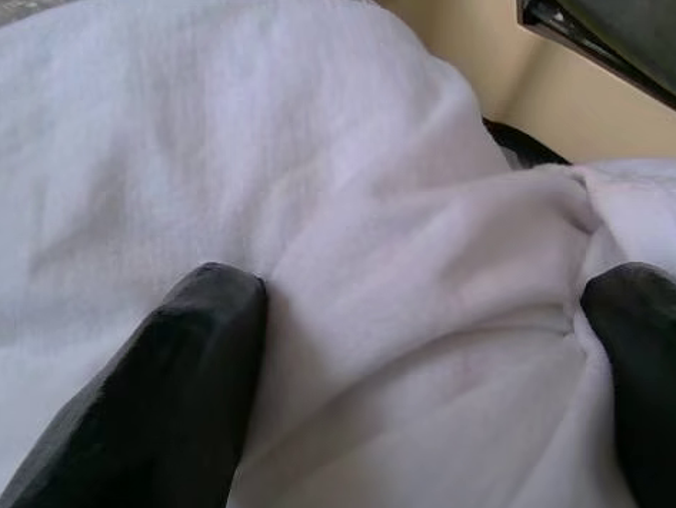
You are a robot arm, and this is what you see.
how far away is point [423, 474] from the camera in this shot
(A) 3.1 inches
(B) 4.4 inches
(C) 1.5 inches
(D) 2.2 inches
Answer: A
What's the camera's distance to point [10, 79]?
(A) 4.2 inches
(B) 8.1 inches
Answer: A
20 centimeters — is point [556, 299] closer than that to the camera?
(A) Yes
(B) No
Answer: A
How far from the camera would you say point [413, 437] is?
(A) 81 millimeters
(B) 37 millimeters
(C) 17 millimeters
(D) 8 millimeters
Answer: A
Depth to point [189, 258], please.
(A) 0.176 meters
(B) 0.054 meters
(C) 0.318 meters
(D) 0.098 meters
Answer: D
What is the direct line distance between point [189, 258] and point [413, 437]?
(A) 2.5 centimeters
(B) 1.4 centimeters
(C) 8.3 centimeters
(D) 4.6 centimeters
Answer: D
